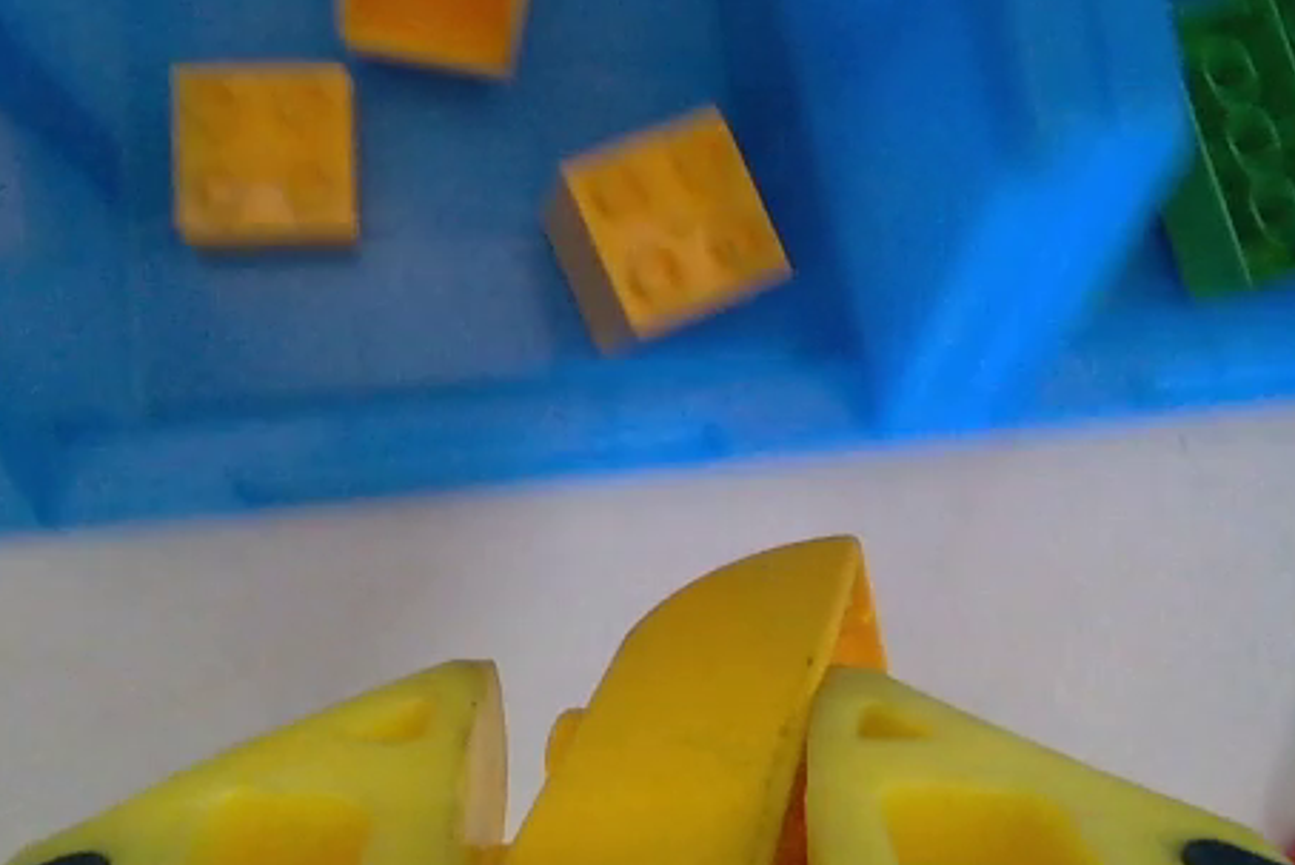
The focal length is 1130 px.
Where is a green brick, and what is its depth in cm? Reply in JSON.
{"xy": [1256, 215], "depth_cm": 24.1}
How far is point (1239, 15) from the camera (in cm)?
24.8
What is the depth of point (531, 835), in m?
0.071
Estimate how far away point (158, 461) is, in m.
0.164
